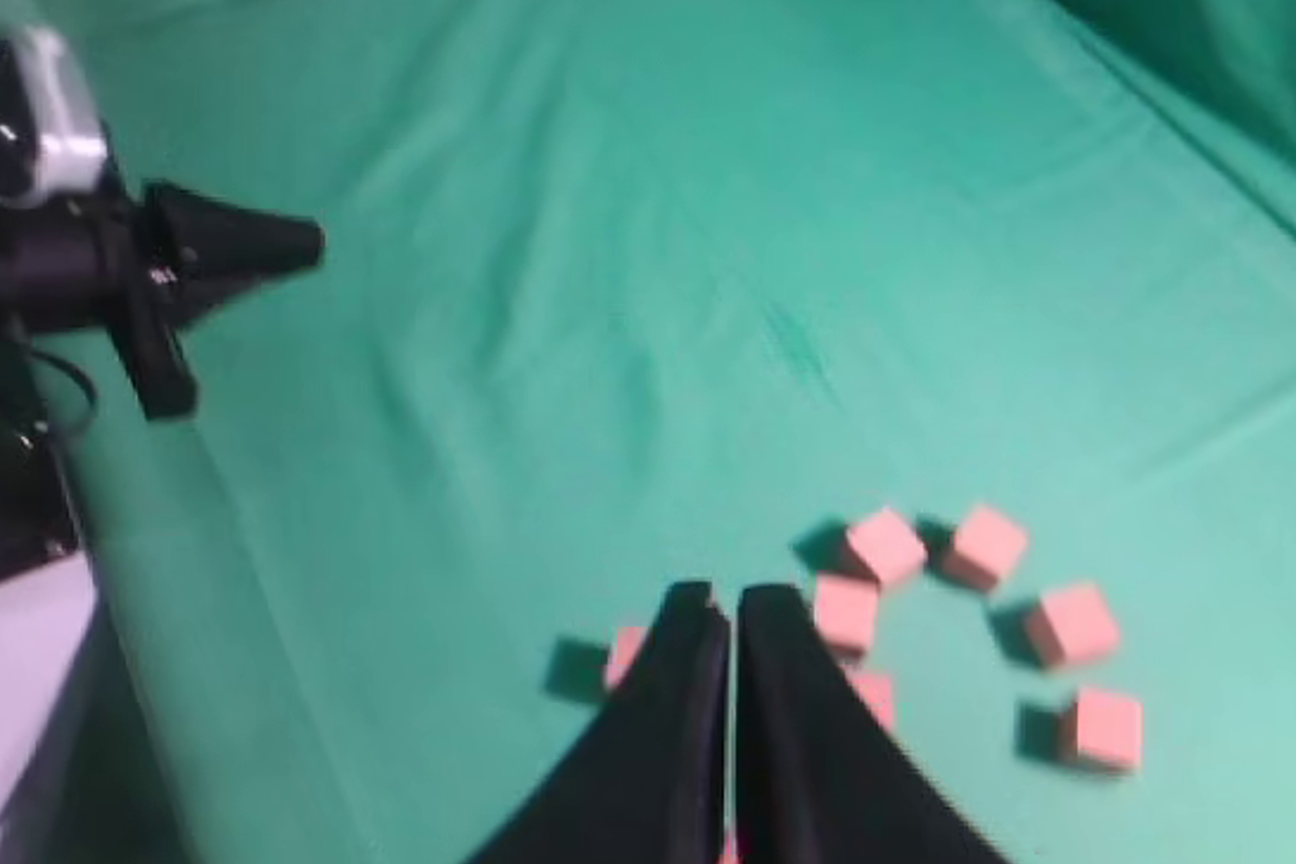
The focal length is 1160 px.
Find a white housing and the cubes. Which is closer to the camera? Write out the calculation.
White housing: pixel (67, 119), depth ≈ 53.1 cm
Cubes: pixel (986, 547), depth ≈ 58.8 cm
Compare the depths: 53.1 < 58.8
Closer: white housing
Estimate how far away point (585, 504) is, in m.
0.613
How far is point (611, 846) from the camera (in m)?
0.072
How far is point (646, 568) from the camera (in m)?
0.592
